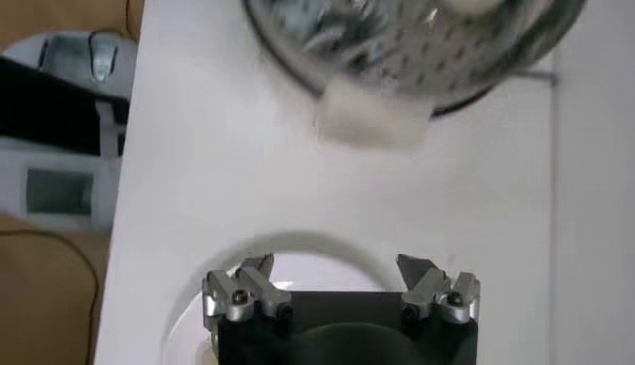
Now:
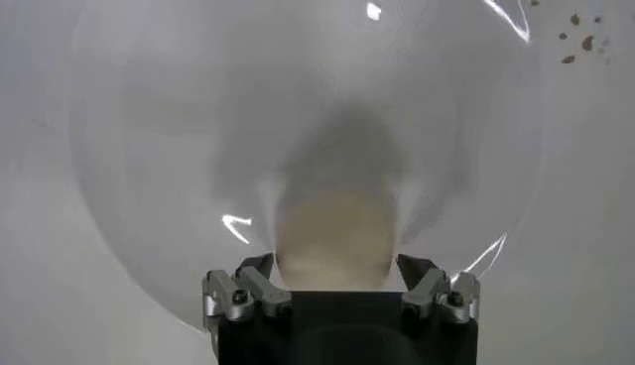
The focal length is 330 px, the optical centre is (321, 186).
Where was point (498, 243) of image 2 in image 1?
out of view
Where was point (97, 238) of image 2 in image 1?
out of view
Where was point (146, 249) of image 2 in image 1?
out of view
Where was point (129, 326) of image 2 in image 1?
out of view
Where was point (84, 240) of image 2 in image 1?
out of view
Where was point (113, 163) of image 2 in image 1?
out of view
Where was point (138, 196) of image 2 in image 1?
out of view
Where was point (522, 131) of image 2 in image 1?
out of view
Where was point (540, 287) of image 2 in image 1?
out of view
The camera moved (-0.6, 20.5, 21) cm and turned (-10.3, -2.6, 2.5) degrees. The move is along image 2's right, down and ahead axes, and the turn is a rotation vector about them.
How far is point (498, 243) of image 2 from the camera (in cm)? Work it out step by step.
Same point in image 1: out of view, so can't triangulate
Depth: about 25.6 cm
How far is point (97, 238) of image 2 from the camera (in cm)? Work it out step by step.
Same point in image 1: out of view, so can't triangulate
Depth: about 24.1 cm
